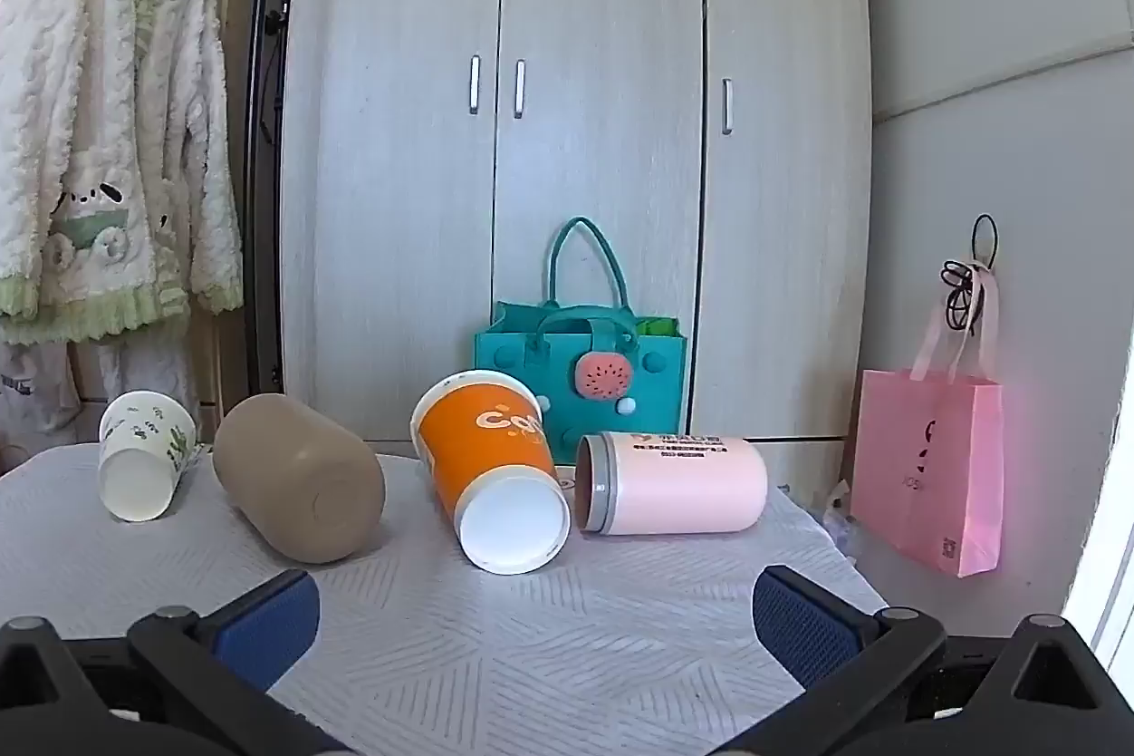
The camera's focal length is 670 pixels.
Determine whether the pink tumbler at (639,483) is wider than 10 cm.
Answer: no
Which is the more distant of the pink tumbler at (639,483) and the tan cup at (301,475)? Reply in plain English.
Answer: Of the pink tumbler at (639,483) and the tan cup at (301,475), the one sitting further away is the pink tumbler.
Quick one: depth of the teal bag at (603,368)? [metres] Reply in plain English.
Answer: In camera coordinates, the teal bag at (603,368) has a depth of 0.913 m.
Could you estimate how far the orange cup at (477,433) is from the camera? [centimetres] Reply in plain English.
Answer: The orange cup at (477,433) appears at a camera distance of 38.1 cm.
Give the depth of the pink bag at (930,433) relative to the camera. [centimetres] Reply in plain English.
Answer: In this image, the depth of the pink bag at (930,433) is roughly 86.4 cm.
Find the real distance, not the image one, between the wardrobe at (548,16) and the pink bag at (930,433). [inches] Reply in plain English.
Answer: Measured in 3D, the distance from the wardrobe at (548,16) to the pink bag at (930,433) is 35.0 in.
